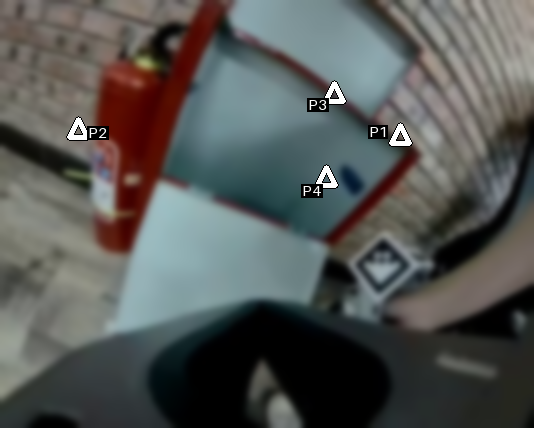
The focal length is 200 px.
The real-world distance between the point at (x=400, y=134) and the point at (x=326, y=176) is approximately 23.1 cm.
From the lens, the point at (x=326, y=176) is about 44.5 cm away.
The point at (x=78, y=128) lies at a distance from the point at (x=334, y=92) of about 61.3 cm.
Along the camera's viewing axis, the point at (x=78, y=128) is 35.6 cm out.
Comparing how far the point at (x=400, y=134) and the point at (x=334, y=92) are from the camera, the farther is the point at (x=400, y=134).
